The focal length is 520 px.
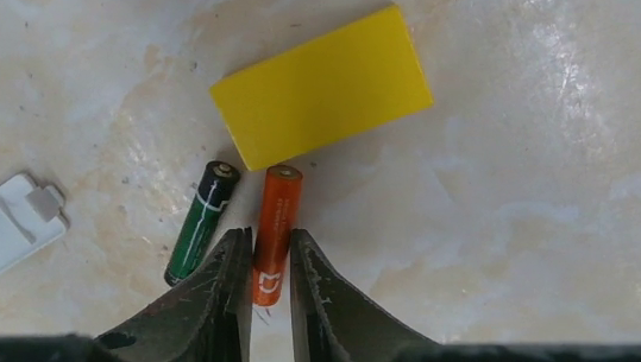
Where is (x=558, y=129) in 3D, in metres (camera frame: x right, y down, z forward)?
(0.060, -0.013, 0.135)

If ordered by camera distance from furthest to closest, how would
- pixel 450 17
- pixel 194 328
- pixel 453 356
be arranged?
pixel 450 17 > pixel 194 328 > pixel 453 356

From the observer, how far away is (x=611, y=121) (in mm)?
132

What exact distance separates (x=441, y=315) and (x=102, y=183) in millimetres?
112

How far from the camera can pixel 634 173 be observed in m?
0.14

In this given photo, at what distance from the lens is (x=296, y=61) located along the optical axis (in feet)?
0.40

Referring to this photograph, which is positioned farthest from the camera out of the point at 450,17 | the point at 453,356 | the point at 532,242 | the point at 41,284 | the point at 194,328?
the point at 41,284

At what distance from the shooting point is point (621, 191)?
0.14 meters

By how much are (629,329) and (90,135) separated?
0.17m

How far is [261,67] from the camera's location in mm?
124

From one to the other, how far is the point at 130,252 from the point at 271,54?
8.1 cm

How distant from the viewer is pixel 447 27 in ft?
0.42

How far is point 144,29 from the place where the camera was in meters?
0.14

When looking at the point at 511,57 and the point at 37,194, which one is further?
the point at 37,194

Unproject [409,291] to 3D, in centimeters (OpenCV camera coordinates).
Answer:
(2.7, 3.3, 15.9)

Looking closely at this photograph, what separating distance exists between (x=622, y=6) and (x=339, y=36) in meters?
0.07

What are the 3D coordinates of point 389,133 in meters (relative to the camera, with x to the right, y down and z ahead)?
(0.018, -0.013, 0.139)

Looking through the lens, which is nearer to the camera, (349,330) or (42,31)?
(349,330)

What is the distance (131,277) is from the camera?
16.8 cm

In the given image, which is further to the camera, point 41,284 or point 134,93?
point 41,284

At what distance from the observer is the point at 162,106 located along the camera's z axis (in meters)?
0.14

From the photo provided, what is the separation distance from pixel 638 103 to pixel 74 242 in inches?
6.61

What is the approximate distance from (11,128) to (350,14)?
0.356ft
